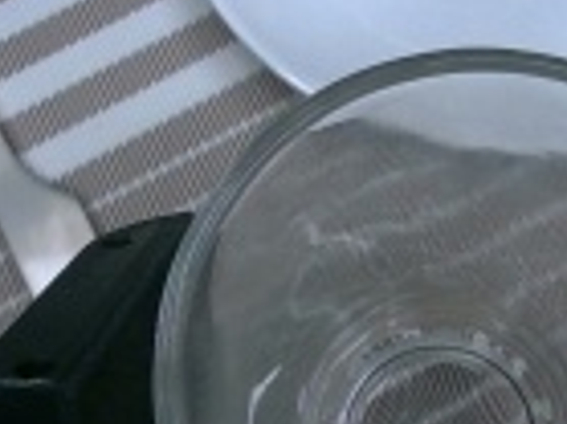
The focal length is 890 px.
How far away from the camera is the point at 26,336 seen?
8.1 centimetres

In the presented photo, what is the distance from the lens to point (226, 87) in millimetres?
240

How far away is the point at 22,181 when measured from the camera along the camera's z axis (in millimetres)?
238

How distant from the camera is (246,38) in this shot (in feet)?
0.740

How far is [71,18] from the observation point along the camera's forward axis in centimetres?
25.3

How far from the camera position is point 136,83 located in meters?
0.244

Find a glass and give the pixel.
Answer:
[491, 381]
